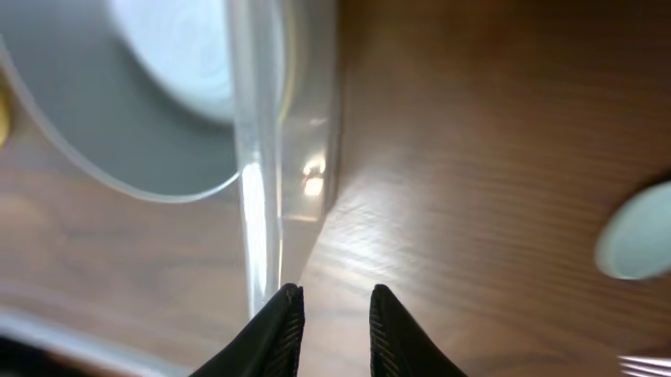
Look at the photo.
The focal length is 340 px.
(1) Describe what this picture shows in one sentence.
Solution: A blurry close-up from above a brown wooden surface shows a rounded grey and white item beside an upright pale panel, with a pale object at the right edge and dark gripper fingers at the bottom.
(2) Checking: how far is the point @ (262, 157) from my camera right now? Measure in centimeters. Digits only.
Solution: 18.5
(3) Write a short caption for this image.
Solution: Gripper over a wooden surface
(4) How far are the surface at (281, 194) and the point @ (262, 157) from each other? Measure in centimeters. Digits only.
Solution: 2.3
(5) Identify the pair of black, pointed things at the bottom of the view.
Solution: They are the fingers of the gripper.
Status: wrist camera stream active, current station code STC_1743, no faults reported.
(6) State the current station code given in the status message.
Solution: The current station code is STC_1743.
